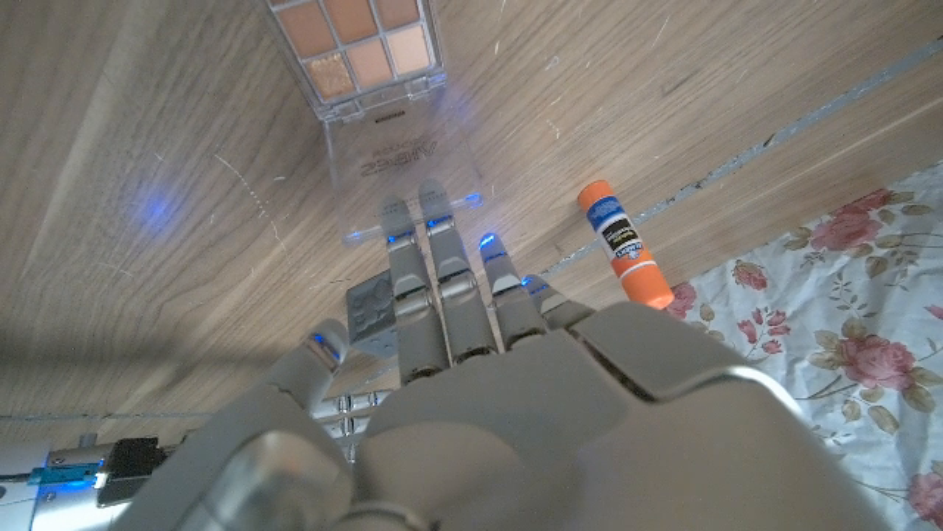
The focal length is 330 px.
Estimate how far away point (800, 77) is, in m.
0.239
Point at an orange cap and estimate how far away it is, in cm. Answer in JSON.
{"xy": [597, 191], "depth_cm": 27.2}
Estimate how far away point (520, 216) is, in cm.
29.0
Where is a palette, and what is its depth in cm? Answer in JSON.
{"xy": [361, 43], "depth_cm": 15.0}
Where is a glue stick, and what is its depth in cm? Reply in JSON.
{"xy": [637, 270], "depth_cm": 23.8}
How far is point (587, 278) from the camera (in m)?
0.431
